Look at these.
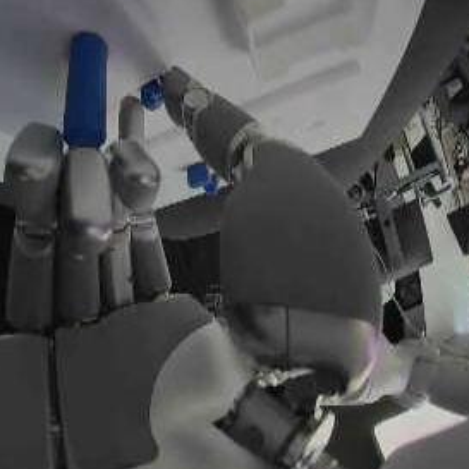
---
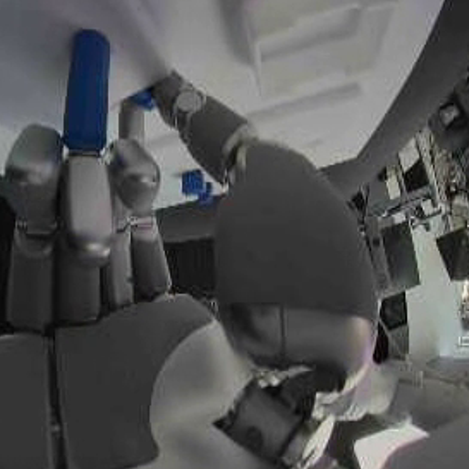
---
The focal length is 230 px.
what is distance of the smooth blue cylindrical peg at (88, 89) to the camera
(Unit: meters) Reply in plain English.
It's about 0.060 m away.

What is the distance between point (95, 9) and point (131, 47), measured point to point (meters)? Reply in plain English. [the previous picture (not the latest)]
0.023 m or so.

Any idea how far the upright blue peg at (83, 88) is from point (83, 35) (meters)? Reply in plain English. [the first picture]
~0.024 m

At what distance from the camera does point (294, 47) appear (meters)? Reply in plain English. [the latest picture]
It's about 0.109 m away.

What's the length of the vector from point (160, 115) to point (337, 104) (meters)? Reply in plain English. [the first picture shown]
Approximately 0.151 m.

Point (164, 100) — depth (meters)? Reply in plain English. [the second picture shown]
Depth: 0.098 m.

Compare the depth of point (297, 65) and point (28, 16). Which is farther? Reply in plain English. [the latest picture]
The farther one is point (297, 65).

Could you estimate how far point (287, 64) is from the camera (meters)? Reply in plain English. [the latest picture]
Roughly 0.113 m from the viewpoint.

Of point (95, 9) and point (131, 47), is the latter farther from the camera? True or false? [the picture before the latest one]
True

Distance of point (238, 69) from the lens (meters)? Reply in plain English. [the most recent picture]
I'd estimate 0.119 m.

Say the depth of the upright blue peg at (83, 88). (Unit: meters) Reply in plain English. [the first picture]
The camera is 0.061 m from the upright blue peg at (83, 88).

